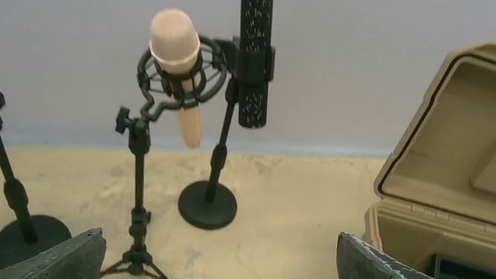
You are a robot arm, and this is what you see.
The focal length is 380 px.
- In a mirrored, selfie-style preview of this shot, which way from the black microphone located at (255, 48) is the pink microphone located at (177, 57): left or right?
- right
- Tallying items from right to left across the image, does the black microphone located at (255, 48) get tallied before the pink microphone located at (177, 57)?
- yes
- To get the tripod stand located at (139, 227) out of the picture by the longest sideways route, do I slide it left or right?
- right
